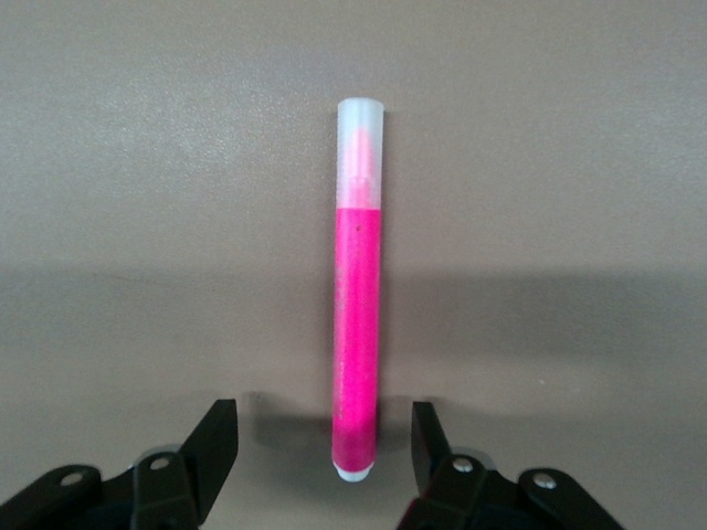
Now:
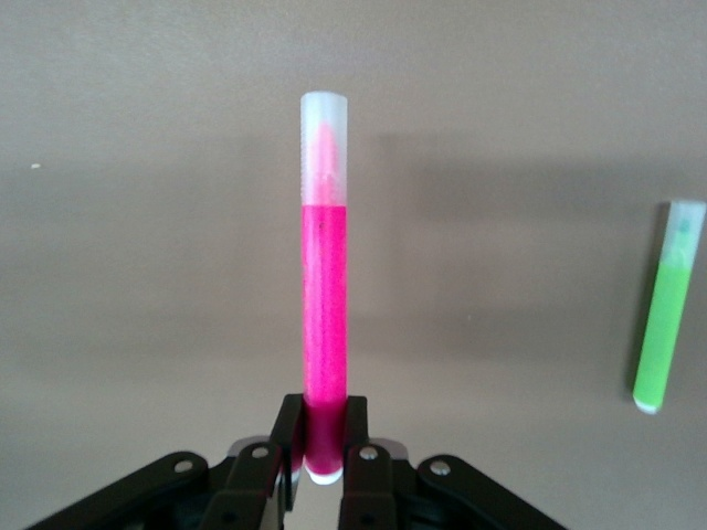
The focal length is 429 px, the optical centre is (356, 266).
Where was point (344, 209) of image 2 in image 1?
moved
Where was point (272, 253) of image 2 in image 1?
[220, 265]
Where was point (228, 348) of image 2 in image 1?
[140, 427]
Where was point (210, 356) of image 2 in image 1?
[110, 440]
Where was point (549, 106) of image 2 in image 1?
[660, 31]
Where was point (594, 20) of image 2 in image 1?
out of view
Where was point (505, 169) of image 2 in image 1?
[593, 130]
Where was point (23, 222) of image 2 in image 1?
out of view
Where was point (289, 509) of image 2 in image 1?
on the gripper
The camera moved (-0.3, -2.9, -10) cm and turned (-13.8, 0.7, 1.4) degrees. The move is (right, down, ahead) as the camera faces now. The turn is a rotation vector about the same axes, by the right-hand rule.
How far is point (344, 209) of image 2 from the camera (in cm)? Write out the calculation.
In image 1: it moved, so can't triangulate
Estimated depth ≈ 14.0 cm
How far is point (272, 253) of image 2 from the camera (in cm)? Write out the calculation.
In image 1: (220, 265)
Lens distortion: small
With the camera's turn undone = (220, 265) rotated by (13.8, -0.7, -1.4) degrees = (209, 163)
Parallax in y = 163 - 253 = -90 px
Pixels from centre = 163 - 266 = -103 px
Depth = (focal length · move down - pixels from centre · move ahead) / parallax = (429 · (-2.9) - (-103) · (-10)) / (-90) = (-1244.1 - 1030) / (-90) = -2274.1 / (-90) = 25.3 cm
